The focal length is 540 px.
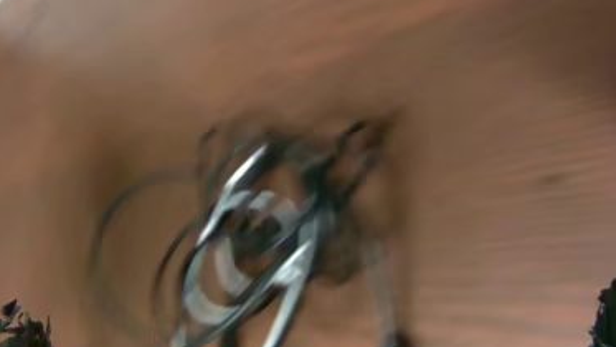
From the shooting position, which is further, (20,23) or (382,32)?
(20,23)

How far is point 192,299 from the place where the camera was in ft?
1.324

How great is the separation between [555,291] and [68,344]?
1.483 ft

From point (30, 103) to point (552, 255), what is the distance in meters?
0.659

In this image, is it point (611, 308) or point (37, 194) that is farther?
point (37, 194)

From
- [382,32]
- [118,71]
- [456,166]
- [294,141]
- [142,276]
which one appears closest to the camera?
[456,166]

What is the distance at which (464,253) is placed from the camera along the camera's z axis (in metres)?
0.270

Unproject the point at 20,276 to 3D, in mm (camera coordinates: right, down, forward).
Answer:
(-330, 118, 615)

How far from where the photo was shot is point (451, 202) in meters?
0.279

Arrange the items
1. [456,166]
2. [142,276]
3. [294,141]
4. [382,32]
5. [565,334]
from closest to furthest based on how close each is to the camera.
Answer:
[565,334] < [456,166] < [382,32] < [294,141] < [142,276]

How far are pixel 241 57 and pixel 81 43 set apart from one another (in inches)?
11.70

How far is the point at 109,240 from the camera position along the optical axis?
49.8 centimetres

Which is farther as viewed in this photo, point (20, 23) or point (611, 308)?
point (20, 23)

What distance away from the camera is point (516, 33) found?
10.69 inches

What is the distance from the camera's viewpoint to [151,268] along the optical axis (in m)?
0.446

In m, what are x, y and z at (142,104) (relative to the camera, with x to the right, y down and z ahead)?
(-0.155, -0.064, 0.501)

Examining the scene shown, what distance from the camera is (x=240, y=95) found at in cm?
40.9

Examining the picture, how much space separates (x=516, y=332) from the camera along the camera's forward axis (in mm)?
247

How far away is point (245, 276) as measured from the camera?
37.1cm

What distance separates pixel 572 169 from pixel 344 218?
5.13 inches

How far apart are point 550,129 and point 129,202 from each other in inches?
14.37

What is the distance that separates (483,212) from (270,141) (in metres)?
0.165

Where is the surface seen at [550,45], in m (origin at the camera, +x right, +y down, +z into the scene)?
(0.119, -0.063, 0.259)
